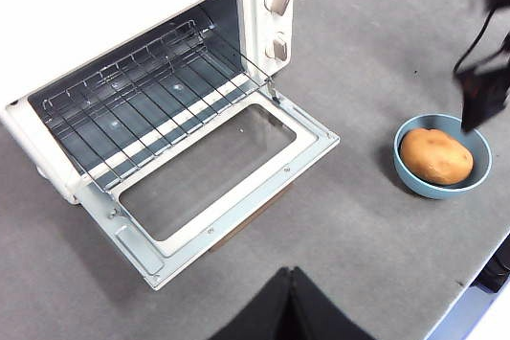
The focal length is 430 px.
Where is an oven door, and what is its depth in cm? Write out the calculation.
Position in the image: (305, 150)
Edge pixels: (114, 243), (293, 102)
Size in the image = sqrt((293 - 114)**2 + (243 - 102)**2) = 228 px
Real size ~ 29.2 cm
Distance = focal length * real size / size in the image = 430 * 29.2 / 228 = 55.1 cm
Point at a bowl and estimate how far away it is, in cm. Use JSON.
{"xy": [480, 160], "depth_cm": 55.2}
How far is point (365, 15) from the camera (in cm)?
75.8
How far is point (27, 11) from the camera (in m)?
0.355
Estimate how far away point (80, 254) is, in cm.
52.1
